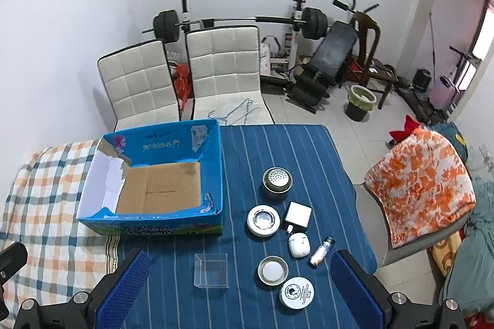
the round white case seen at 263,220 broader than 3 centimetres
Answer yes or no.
Yes.

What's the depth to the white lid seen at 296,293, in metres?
Looks like 0.384 metres.

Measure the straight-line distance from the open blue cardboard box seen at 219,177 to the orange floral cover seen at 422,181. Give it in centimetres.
72.1 centimetres

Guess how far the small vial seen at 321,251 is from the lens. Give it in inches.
17.6 inches.

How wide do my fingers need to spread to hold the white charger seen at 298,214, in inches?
That'd be about 2.3 inches.

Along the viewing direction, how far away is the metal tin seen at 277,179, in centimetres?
49.5 centimetres from the camera.

